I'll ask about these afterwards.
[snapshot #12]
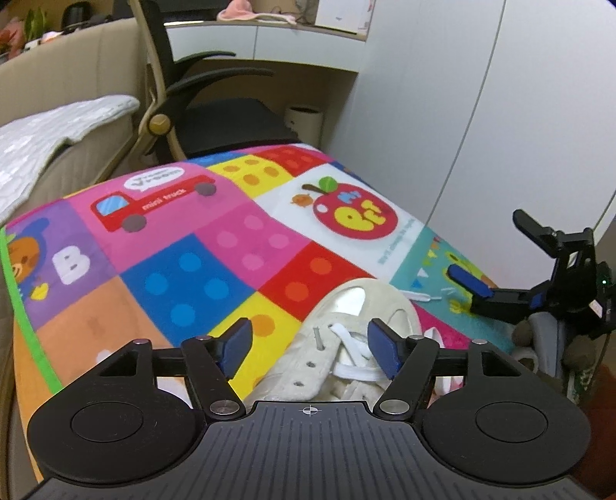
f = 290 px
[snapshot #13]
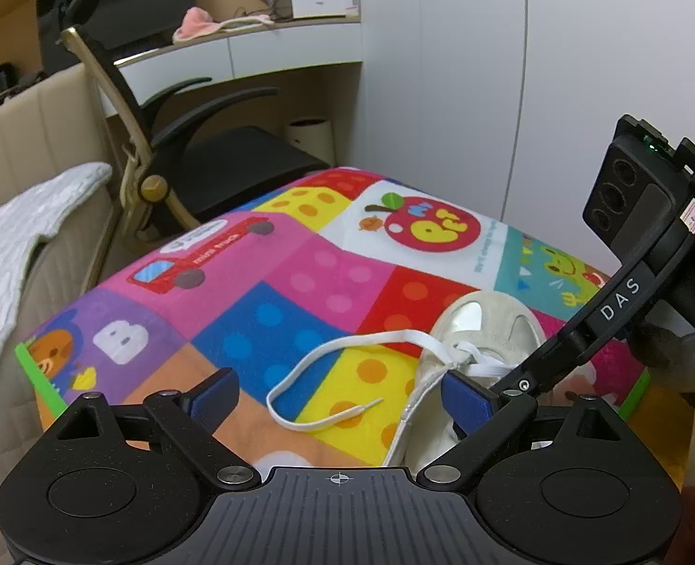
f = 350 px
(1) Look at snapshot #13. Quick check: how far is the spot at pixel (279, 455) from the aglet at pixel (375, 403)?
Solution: Somewhere around 3.0 inches.
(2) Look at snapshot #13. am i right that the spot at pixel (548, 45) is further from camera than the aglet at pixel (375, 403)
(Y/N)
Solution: Y.
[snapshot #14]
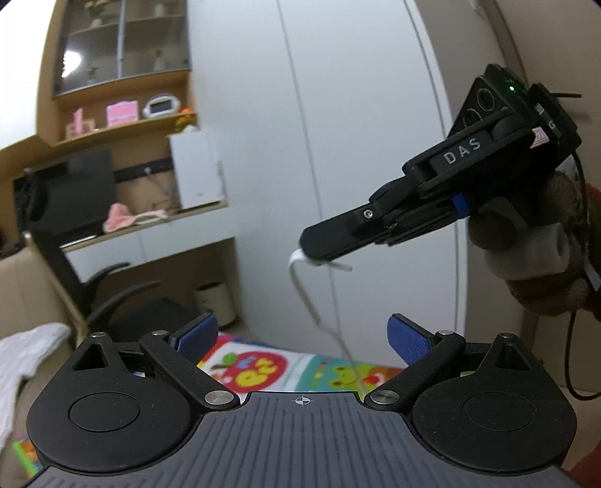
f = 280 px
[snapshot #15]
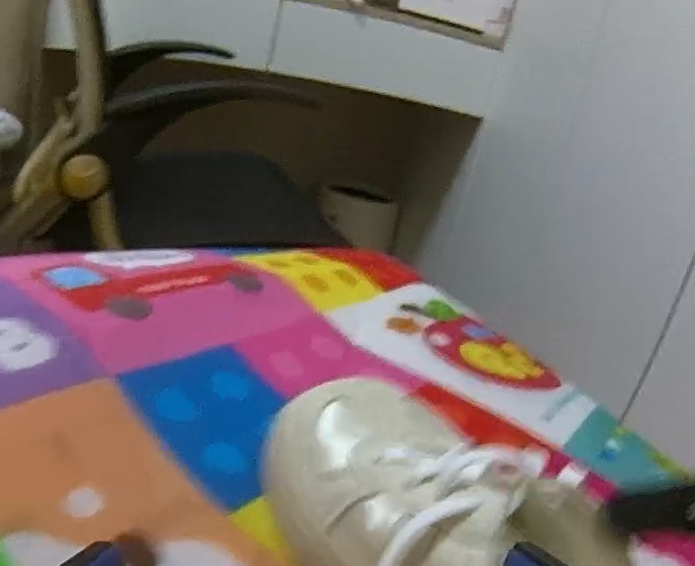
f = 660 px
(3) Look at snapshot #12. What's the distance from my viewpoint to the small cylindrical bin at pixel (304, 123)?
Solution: 59.3 inches from the camera.
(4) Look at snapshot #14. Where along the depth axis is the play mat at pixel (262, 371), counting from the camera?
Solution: Around 17.4 inches.
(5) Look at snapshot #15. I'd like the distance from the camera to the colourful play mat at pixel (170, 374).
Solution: Looks like 13.7 inches.
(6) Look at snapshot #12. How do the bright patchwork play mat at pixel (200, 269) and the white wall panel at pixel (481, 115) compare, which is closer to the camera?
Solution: Going with the bright patchwork play mat.
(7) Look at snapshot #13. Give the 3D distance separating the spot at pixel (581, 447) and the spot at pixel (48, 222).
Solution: Roughly 33.2 inches in a straight line.
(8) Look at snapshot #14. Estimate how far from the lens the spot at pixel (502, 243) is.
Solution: The spot at pixel (502, 243) sits about 5.4 inches away.
